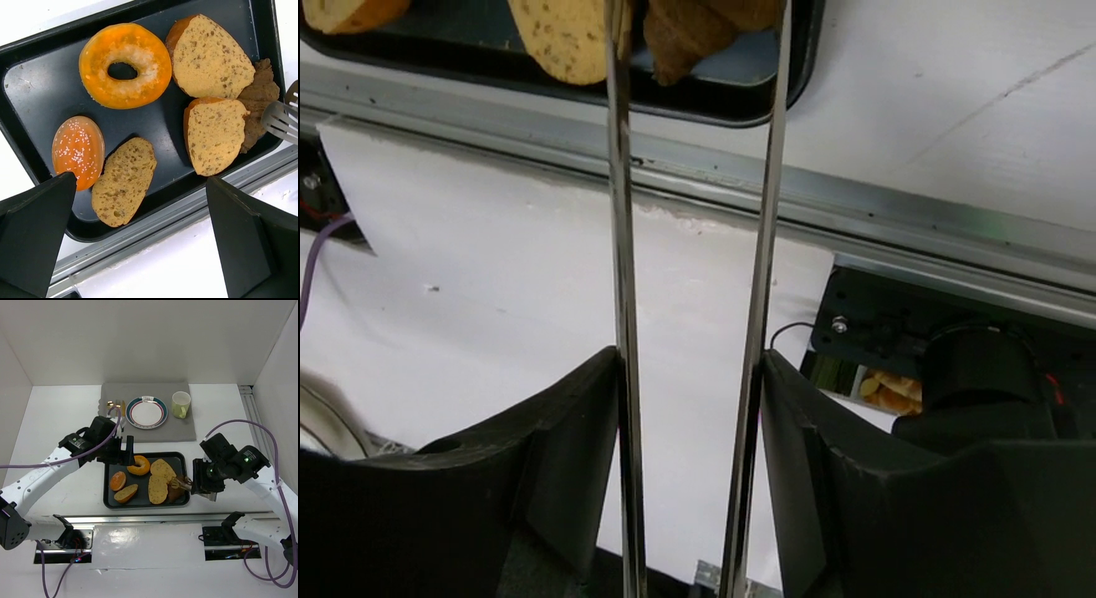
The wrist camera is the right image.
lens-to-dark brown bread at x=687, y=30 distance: 22 cm
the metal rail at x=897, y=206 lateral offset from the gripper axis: 11 cm to the right
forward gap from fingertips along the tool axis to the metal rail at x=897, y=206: 14 cm
